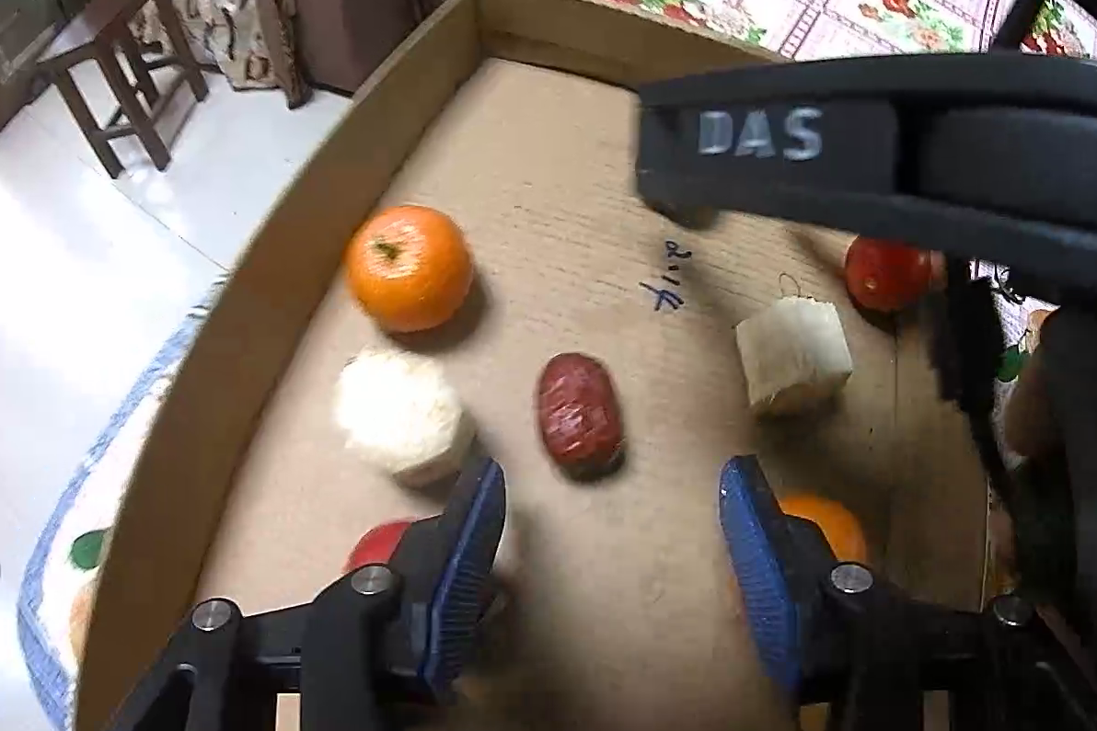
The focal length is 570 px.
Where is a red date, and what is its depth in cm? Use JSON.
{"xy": [580, 417], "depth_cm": 13.8}
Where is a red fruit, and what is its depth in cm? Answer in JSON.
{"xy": [885, 273], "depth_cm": 17.3}
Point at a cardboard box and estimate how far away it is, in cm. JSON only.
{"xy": [290, 236], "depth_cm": 14.3}
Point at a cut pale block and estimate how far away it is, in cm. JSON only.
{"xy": [791, 365], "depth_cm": 14.5}
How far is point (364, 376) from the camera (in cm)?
11.9
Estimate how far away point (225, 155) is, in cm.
120.1
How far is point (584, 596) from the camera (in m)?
0.133
